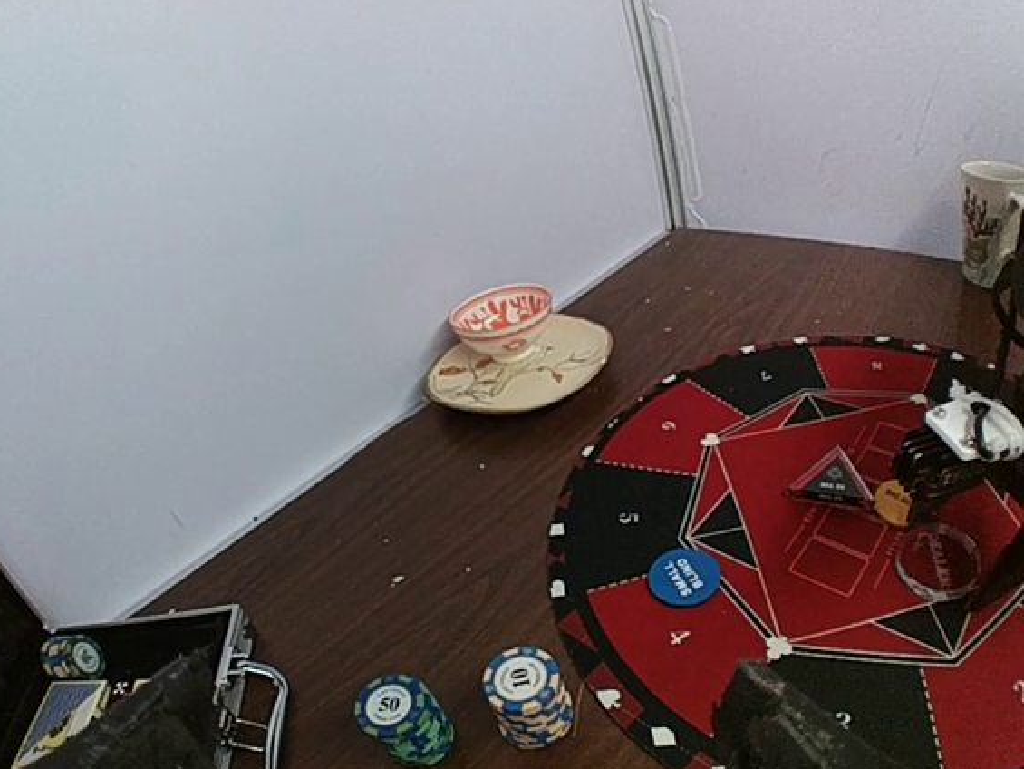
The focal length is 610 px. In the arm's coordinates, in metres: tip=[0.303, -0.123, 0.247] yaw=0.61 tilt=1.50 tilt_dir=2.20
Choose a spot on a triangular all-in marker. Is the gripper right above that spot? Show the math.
Triangular all-in marker: at (832, 479)
Spot straight below the gripper: below the picture
Gap right in the picture: about 0.215 m
Gap up in the picture: about 0.259 m
Picture right, in the arm's axes = (cos(yaw), sin(yaw)) = (cos(0.61), sin(0.61)) = (0.820, 0.573)
Picture up, in the arm's axes = (-sin(yaw), cos(yaw)) = (-0.573, 0.820)
Move = gap right * picture right + gap up * picture up = 0.215 * (0.820, 0.573) + 0.259 * (-0.573, 0.820) = (0.028, 0.336) m
New position = tip + move = (0.303, -0.123) + (0.028, 0.336) = (0.331, 0.213) m
Length of the move = sqrt(0.028^2 + 0.336^2) = 0.337 m
Lined up (within 0.02 m)? 0.337 >= 0.02, so no
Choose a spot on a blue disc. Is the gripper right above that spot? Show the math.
Blue disc: at (684, 577)
Spot straight below the gripper: below the picture
Gap right in the picture: about 0.081 m
Gap up in the picture: about 0.210 m
Picture right, in the arm's axes = (cos(yaw), sin(yaw)) = (cos(0.61), sin(0.61)) = (0.820, 0.573)
Picture up, in the arm's axes = (-sin(yaw), cos(yaw)) = (-0.573, 0.820)
Move = gap right * picture right + gap up * picture up = 0.081 * (0.820, 0.573) + 0.210 * (-0.573, 0.820) = (-0.054, 0.219) m
New position = tip + move = (0.303, -0.123) + (-0.054, 0.219) = (0.249, 0.096) m
Length of the move = sqrt((-0.054)^2 + 0.219^2) = 0.226 m
Lined up (within 0.02 m)? 0.226 >= 0.02, so no
